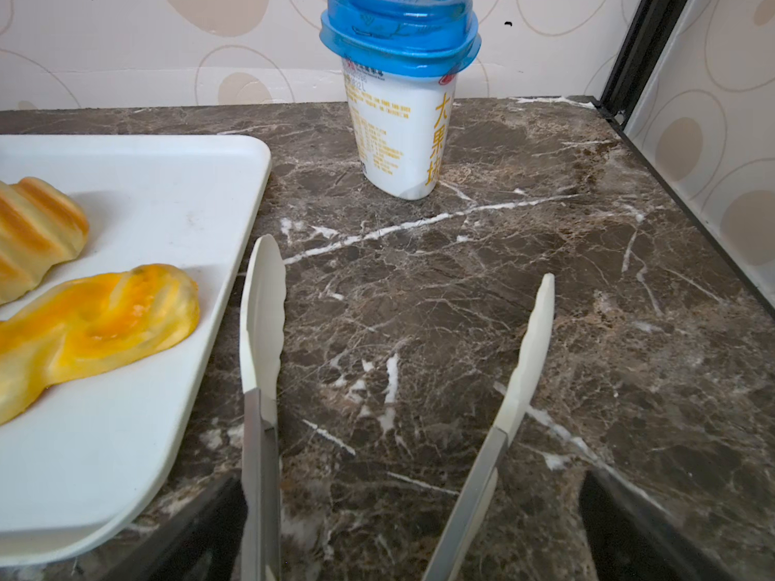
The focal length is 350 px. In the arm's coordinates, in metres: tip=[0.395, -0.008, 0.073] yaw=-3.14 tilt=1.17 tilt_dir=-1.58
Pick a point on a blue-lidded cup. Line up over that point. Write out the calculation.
Blue-lidded cup: at (401, 34)
Spot straight below the gripper: (408, 530)
Offset right in the picture ≈ -0.005 m
Offset up in the picture ≈ 0.195 m
Picture right, in the arm's axes = (cos(yaw), sin(yaw)) = (cos(-3.14), sin(-3.14)) = (-1.000, -0.002)
Picture up, in the arm's axes = (-sin(yaw), cos(yaw)) = (0.002, -1.000)
Move = offset right * picture right + offset up * picture up = -0.005 * (-1.000, -0.002) + 0.195 * (0.002, -1.000) = (0.005, -0.195) m
Goal = tip + move = (0.395, -0.008) + (0.005, -0.195) = (0.400, -0.203) m
Length of the move = sqrt(0.005^2 + (-0.195)^2) = 0.195 m
Lined up already (within 0.02 m)? 0.195 >= 0.02, so no
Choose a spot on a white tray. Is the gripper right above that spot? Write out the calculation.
White tray: at (31, 493)
Spot straight below the gripper: (408, 530)
Offset right in the picture ≈ -0.158 m
Offset up in the picture ≈ 0.013 m
Picture right, in the arm's axes = (cos(yaw), sin(yaw)) = (cos(-3.14), sin(-3.14)) = (-1.000, -0.002)
Picture up, in the arm's axes = (-sin(yaw), cos(yaw)) = (0.002, -1.000)
Move = offset right * picture right + offset up * picture up = -0.158 * (-1.000, -0.002) + 0.013 * (0.002, -1.000) = (0.158, -0.013) m
Goal = tip + move = (0.395, -0.008) + (0.158, -0.013) = (0.553, -0.021) m
Length of the move = sqrt(0.158^2 + (-0.013)^2) = 0.159 m
Lined up (within 0.02 m)? 0.159 >= 0.02, so no
